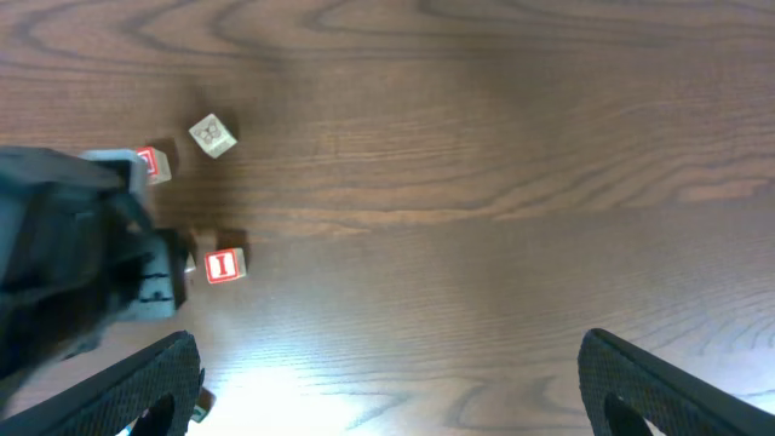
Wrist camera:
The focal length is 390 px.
From the cube near column 160, row 175, the jaws are off to the right as seen in the photo.
As viewed by the camera, the block near column 213, row 138 sits, relative to the gripper fingers, on the left.
